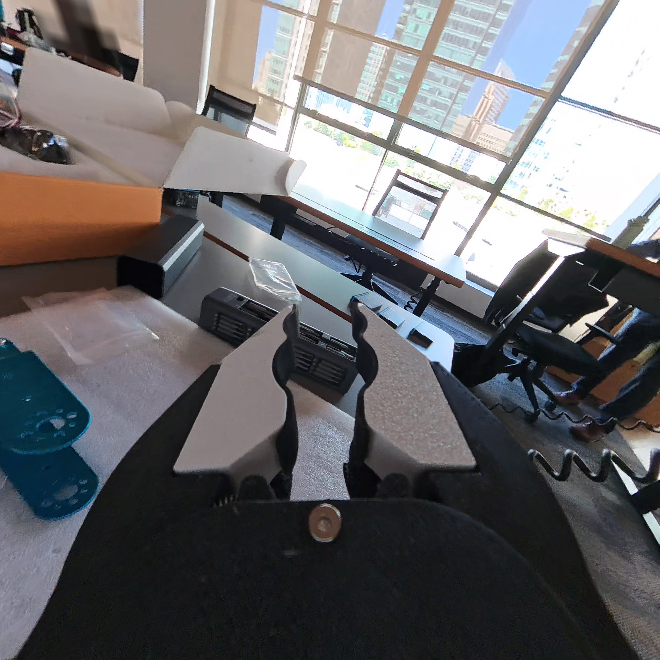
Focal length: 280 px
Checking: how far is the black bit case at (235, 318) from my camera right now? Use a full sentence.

The black bit case at (235, 318) sits 0.27 m from the camera.

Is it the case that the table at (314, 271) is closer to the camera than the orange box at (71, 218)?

No

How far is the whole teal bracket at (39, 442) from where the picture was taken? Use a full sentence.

Judging by eye, the whole teal bracket at (39, 442) is 0.11 m from the camera.

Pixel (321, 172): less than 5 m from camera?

Yes

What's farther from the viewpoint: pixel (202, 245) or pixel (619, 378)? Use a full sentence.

Between pixel (202, 245) and pixel (619, 378), the one lying at greater depth is pixel (619, 378).

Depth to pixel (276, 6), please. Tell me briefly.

The camera sees pixel (276, 6) at a depth of 2.98 m.

